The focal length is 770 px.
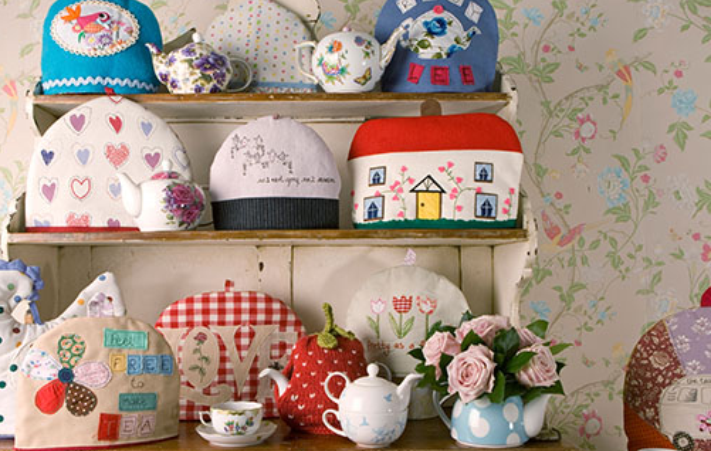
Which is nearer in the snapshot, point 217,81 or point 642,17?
point 217,81

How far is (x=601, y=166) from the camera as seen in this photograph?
78.0 inches

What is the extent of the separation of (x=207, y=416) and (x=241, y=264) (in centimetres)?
41

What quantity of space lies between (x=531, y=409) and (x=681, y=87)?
0.98 meters

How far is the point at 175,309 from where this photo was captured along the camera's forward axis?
182cm

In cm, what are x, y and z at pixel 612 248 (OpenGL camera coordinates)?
(65, -6, -198)

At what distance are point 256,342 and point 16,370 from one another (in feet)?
1.78

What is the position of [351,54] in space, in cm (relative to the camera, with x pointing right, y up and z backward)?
(-1, 37, -166)

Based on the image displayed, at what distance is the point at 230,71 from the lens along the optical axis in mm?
1715

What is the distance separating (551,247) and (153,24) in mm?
1118

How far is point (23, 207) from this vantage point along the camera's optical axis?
1.69m

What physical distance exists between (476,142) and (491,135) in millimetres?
40

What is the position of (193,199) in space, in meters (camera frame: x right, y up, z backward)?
(-0.34, 0.06, -1.62)

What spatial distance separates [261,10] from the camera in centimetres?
181

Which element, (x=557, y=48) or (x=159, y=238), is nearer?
(x=159, y=238)

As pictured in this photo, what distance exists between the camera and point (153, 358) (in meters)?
1.55

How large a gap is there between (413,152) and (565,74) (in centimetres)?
56

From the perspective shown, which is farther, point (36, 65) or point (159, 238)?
point (36, 65)

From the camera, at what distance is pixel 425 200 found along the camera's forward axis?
167 centimetres

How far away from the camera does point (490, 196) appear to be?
1672 mm

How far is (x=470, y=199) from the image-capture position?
65.6 inches
